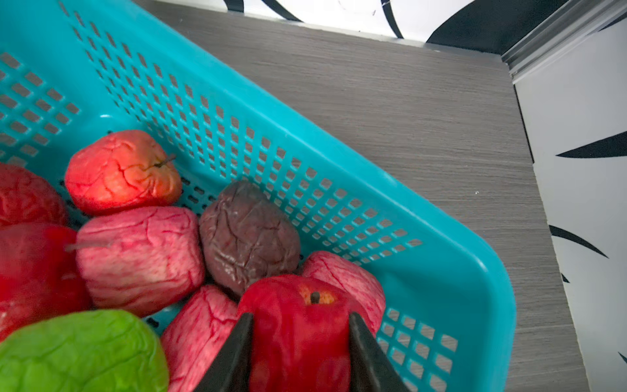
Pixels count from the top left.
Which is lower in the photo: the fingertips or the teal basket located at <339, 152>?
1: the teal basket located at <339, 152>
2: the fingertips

2

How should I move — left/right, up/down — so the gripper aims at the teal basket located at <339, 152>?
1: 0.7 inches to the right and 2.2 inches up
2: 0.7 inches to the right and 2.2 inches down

1

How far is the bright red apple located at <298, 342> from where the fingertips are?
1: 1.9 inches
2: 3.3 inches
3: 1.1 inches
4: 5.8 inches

3

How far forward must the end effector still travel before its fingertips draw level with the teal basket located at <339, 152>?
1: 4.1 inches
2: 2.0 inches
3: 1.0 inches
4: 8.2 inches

2

